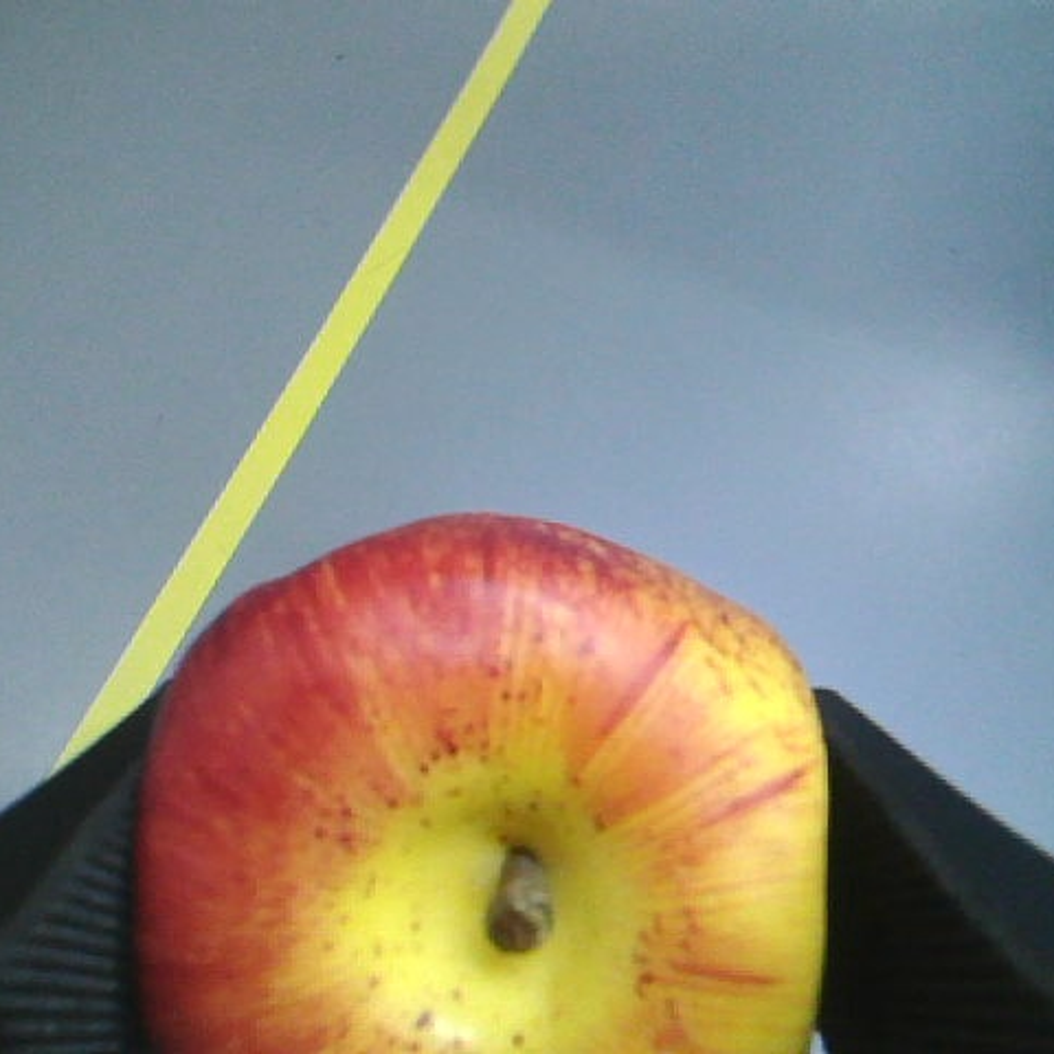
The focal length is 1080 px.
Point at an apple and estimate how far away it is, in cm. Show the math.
Pixel: (486, 791)
Edges: (143, 783), (824, 783)
Span in pixels = 824 - 143 = 681 px
Real span ≈ 6.1 cm
Depth = focal length * real span / span in pixels = 1080 * 6.1 / 681 = 9.7 cm
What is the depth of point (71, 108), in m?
1.736
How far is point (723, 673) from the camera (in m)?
0.100
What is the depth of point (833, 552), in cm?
126.0
